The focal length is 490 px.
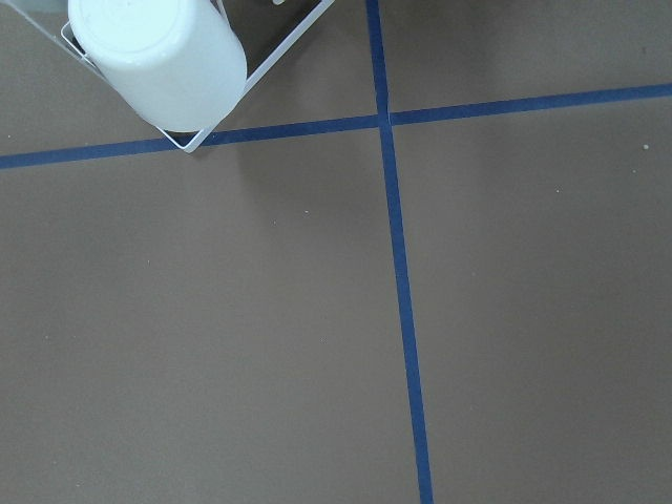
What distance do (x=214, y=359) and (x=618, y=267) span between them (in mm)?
318

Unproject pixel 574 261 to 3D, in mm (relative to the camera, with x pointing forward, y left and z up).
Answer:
(374, -183, -5)

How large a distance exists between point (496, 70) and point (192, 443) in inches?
14.55

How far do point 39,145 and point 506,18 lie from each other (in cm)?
37.4

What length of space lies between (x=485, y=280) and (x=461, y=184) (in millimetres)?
76

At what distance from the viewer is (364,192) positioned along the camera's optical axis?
1.232ft

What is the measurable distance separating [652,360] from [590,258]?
0.092 metres

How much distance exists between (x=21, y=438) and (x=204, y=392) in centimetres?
14.7

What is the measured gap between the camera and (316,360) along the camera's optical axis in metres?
0.375

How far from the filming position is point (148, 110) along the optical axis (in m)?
0.264

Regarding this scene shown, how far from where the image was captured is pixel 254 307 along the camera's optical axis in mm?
376

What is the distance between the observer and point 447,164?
37.5cm

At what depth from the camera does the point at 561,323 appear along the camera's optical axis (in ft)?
1.227

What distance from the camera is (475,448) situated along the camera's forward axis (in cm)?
37.4

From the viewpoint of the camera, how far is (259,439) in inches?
14.77

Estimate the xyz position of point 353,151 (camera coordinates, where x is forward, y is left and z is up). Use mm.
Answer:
(376, -13, 79)

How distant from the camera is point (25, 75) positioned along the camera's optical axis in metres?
0.378

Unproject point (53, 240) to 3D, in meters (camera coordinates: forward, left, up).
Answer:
(0.377, 0.219, 0.011)
